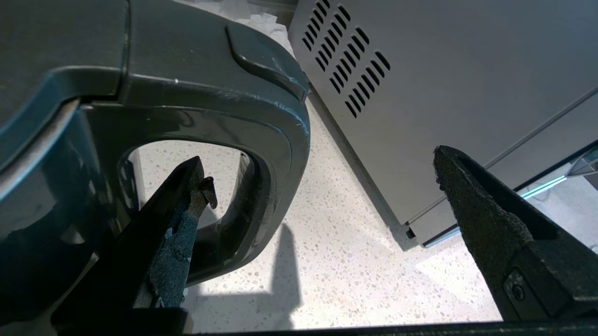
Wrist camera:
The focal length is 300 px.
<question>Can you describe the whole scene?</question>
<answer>A glossy dark object with a thick, handle-like loop stands on the left, and a grey boxy appliance with rows of vent slots is on the upper right. Both are on a pale speckled surface where shadows fall. Two black gripper fingers reach in from the lower left and lower right.</answer>
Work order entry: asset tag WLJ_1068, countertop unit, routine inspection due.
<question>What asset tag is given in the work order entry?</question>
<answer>WLJ_1068</answer>
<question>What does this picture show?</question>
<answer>A gripper's two black fingers are seen over a pale speckled surface, with a glossy dark object with a looped handle on the left and a grey vented box on the right.</answer>
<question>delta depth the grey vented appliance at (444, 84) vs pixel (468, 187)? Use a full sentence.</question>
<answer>The additional distance from the camera to the grey vented appliance at (444, 84), beyond pixel (468, 187), is 0.147 m.</answer>
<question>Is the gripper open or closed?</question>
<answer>It is open.</answer>
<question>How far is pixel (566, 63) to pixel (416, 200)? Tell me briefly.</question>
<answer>As the crow flies, pixel (566, 63) to pixel (416, 200) is 0.157 m.</answer>
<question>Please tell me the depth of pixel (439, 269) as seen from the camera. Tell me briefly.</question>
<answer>Pixel (439, 269) sits 0.333 m from the camera.</answer>
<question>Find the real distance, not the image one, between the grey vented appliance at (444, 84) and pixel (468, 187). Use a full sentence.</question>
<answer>As the crow flies, the grey vented appliance at (444, 84) to pixel (468, 187) is 0.177 m.</answer>
